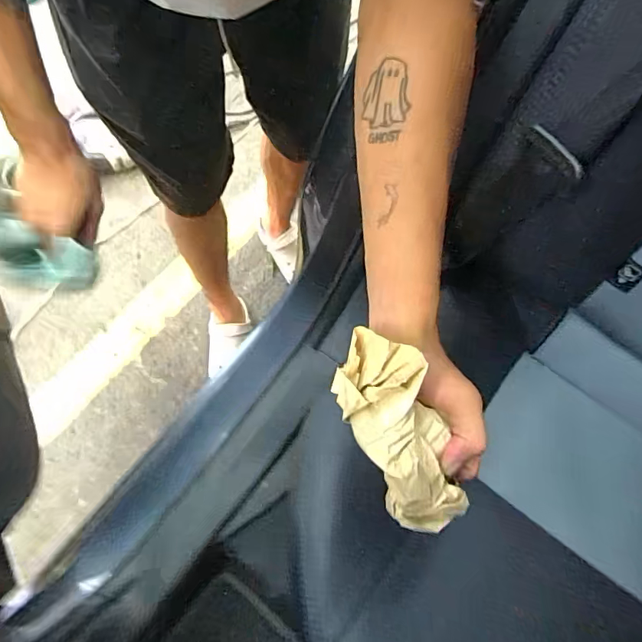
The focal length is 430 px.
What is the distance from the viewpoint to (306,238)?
2.383 ft

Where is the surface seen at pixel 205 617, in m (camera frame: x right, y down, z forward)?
(-0.170, 0.437, 0.638)

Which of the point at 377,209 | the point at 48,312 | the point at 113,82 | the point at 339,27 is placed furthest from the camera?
the point at 48,312

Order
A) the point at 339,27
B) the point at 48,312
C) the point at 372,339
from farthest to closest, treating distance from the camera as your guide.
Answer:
the point at 48,312 → the point at 339,27 → the point at 372,339

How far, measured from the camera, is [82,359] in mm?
1035

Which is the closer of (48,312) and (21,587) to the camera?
(21,587)

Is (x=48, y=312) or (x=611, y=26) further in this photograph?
(x=48, y=312)

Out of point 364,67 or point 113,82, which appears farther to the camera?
point 113,82

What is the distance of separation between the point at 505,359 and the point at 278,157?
55.2 centimetres

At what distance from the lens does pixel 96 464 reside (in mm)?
936

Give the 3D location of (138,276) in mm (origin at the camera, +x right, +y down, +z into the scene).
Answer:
(-468, -115, 1111)

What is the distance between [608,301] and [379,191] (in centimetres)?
37.3

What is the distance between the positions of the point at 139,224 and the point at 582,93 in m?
1.069

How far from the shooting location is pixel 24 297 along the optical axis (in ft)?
3.458

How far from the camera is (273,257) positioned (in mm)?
1104

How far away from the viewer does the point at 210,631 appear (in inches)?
24.81

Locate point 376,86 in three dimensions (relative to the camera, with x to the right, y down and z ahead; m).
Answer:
(0.038, -0.162, 0.299)

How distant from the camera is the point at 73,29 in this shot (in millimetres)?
462

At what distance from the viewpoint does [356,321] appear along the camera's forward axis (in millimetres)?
565

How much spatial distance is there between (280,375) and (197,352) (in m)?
0.471

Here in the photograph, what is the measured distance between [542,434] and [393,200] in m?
0.395

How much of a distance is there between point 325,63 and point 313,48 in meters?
0.028

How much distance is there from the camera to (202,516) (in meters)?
0.587
